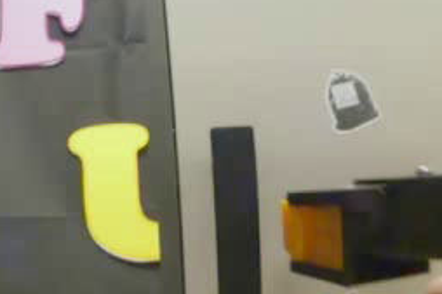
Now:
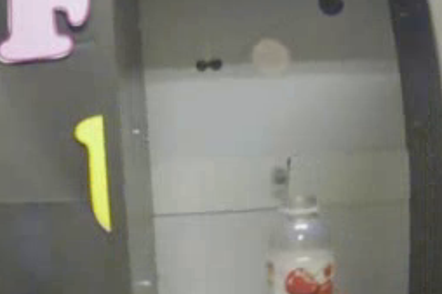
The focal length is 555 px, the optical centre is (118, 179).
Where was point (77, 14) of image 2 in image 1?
[72, 20]
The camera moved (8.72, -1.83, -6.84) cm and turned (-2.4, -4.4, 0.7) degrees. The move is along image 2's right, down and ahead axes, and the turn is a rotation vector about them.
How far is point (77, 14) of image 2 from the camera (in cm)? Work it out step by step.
Match in image 1: (72, 20)
Lens distortion: too large to triangulate
Depth by eye: about 139.0 cm
